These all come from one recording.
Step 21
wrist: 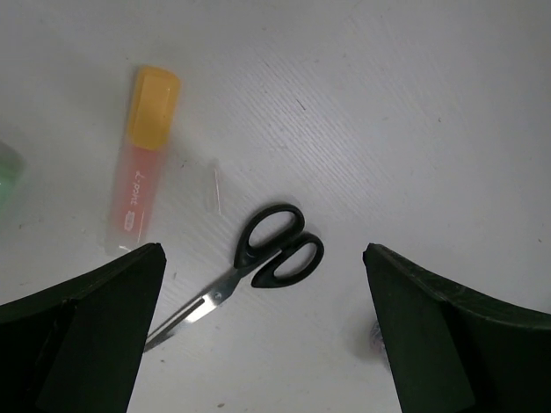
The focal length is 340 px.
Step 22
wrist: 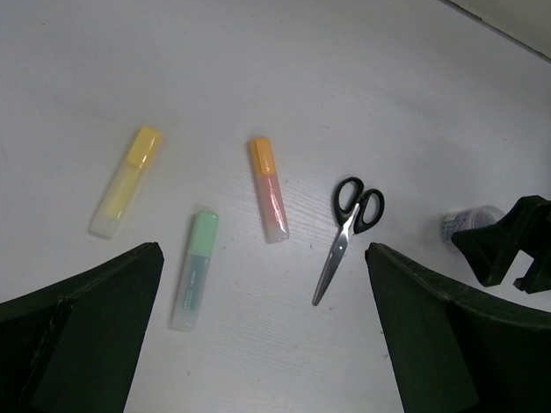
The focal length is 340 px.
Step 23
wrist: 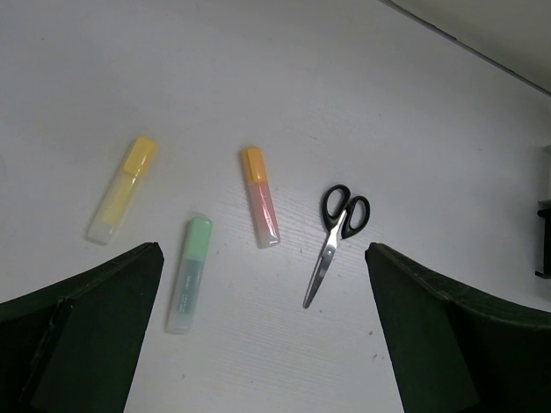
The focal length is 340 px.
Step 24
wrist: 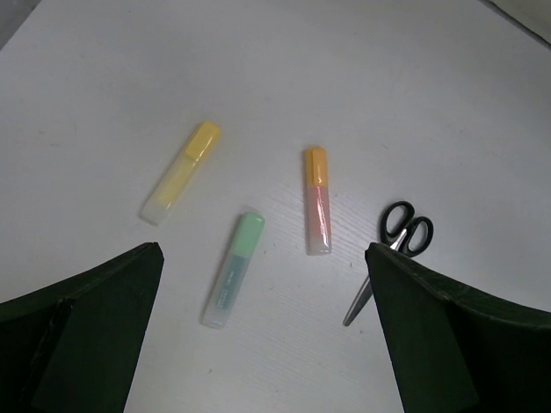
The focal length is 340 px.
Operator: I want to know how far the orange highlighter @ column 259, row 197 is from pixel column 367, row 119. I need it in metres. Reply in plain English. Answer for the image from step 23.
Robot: About 0.202 metres apart.
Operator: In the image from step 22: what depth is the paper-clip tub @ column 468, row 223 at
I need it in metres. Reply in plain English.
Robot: 0.404 metres or so.
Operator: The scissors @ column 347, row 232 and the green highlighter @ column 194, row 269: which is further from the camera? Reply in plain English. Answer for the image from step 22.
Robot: The scissors is the farther one.
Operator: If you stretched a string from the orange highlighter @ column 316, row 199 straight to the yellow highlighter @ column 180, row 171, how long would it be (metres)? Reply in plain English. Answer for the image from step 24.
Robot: Straight line: 0.145 metres.
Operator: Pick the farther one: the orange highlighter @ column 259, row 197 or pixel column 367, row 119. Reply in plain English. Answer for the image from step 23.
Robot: Pixel column 367, row 119.
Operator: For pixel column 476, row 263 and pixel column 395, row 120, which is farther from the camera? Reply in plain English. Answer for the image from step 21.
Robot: That would be pixel column 476, row 263.
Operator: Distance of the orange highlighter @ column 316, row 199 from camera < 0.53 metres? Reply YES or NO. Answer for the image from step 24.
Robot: YES
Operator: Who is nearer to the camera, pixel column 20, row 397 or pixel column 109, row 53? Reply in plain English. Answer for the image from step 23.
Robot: Closer: pixel column 20, row 397
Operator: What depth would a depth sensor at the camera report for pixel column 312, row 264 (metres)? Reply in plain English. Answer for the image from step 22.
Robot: Its depth is about 0.386 metres.
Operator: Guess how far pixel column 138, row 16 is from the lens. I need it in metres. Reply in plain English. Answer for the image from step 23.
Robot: Around 0.407 metres.
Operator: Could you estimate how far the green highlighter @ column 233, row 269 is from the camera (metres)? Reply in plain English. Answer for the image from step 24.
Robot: Roughly 0.338 metres from the viewpoint.
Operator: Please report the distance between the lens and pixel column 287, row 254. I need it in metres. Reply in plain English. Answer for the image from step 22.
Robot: The camera is 0.380 metres from pixel column 287, row 254.
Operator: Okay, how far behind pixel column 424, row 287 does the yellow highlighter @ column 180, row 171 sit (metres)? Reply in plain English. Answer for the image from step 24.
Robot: About 0.252 metres.
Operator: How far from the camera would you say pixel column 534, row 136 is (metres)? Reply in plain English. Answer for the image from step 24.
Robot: Around 0.465 metres.
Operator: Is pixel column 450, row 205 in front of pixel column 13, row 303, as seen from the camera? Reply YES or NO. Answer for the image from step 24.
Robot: NO
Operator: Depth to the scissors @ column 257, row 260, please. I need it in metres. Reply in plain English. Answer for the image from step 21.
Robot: About 0.249 metres.
